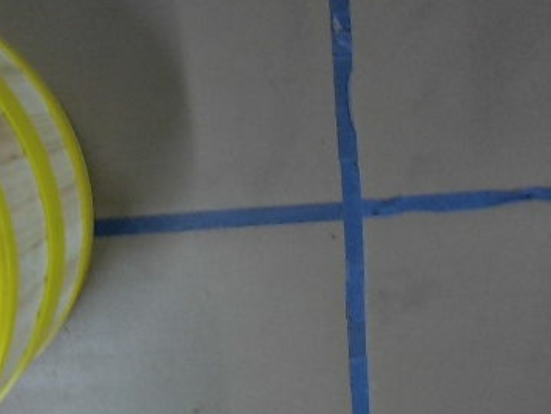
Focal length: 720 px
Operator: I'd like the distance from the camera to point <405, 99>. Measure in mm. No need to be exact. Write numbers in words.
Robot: three hundred sixty-eight millimetres
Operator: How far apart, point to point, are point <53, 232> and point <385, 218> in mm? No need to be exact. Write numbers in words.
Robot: one hundred sixty-nine millimetres
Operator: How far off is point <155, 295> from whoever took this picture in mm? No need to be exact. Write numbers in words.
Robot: three hundred eighty-nine millimetres
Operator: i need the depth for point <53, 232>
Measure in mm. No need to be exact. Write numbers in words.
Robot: three hundred twelve millimetres
